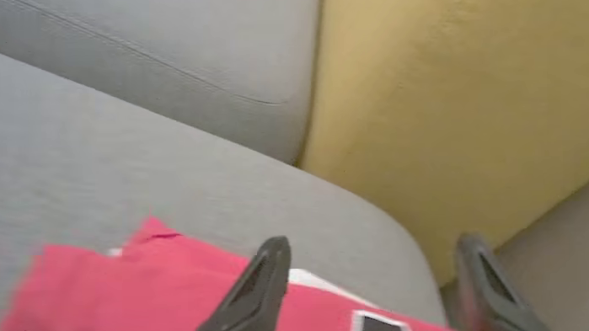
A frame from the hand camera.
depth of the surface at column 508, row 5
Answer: 13.2 in
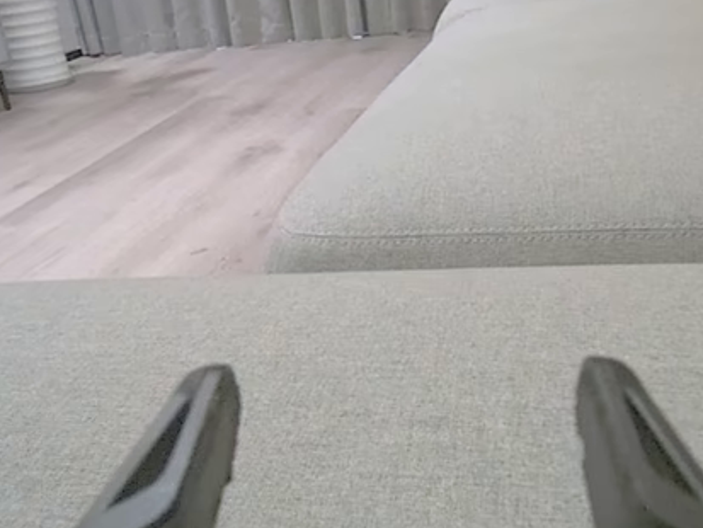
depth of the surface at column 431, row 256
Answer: 24.6 in
